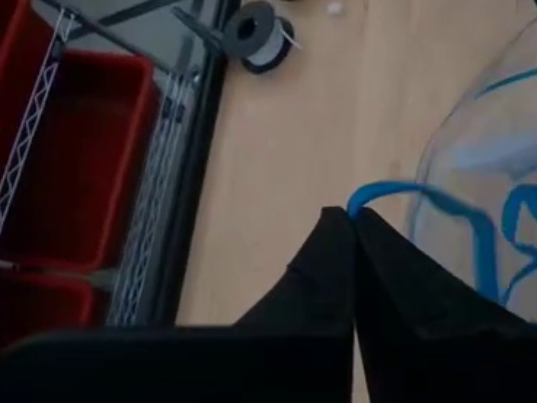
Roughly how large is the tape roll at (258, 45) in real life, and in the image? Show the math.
Real size ≈ 7.0 cm
Edges: (234, 14), (281, 61)
Size in pixels = √((281 - 234)² + (61 - 14)²) = 66 px
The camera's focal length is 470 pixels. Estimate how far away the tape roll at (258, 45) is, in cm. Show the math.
Distance = focal length · real size / size in pixels = 470 · 7.0 / 66 = 49.8 cm
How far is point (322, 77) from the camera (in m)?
0.44
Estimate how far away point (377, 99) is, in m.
0.40
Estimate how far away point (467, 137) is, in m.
0.34
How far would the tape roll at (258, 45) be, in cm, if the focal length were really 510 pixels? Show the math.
Distance = focal length · real size / size in pixels = 510 · 7.0 / 66 = 54.1 cm
